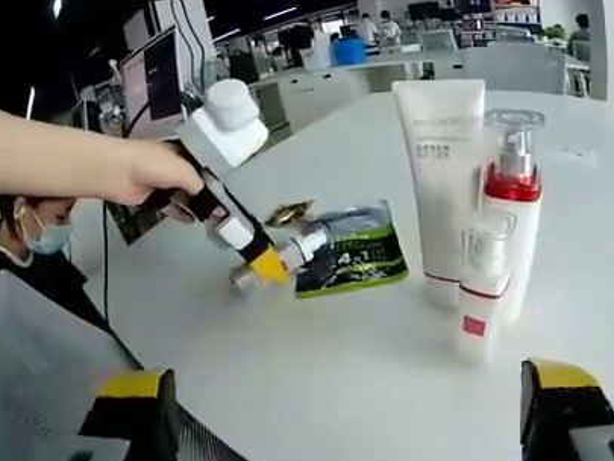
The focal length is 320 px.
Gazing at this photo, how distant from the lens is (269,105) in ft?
11.871

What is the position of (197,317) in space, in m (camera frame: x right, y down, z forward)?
(-0.122, 0.095, 0.330)

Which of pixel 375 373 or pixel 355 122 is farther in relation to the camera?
pixel 355 122

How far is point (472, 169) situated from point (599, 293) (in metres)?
0.185

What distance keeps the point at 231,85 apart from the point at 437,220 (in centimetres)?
19.8

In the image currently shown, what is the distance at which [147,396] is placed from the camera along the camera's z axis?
0.080 meters

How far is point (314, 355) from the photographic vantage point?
251 mm

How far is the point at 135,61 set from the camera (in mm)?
661

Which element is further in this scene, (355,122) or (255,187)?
(355,122)

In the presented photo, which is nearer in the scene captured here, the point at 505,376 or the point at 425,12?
the point at 505,376

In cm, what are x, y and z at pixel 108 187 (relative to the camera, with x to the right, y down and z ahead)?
(-16.7, -3.5, 22.7)

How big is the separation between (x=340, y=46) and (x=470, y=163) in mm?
2859

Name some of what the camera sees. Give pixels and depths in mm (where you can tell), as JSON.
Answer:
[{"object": "red collar", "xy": [513, 185], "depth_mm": 158}, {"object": "small clear red-based bottle", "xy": [481, 282]}]

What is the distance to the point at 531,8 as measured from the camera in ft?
10.720

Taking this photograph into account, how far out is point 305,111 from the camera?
9.616ft

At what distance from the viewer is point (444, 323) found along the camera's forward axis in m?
0.238

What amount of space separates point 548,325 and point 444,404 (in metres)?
0.111

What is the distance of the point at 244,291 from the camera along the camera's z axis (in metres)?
0.346
